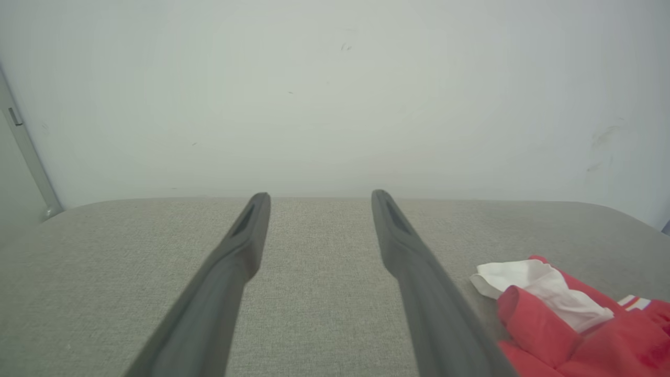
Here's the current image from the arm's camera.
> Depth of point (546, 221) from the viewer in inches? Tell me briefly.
Maybe 17.2 inches.
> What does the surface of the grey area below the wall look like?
Fine, speckled woven texture
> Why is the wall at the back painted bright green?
The wall at the back isn't bright green; it is white or very pale grey.
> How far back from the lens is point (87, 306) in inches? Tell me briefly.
Depth: 9.3 inches.
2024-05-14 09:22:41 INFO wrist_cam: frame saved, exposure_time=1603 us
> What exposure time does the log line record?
1603 us
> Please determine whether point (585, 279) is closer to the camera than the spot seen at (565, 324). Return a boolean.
False
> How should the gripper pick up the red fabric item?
Pinch a raised fold of the cloth gently and lift it slowly so it doesn't snag or slip.
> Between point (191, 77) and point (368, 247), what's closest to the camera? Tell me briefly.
Looks like point (368, 247).
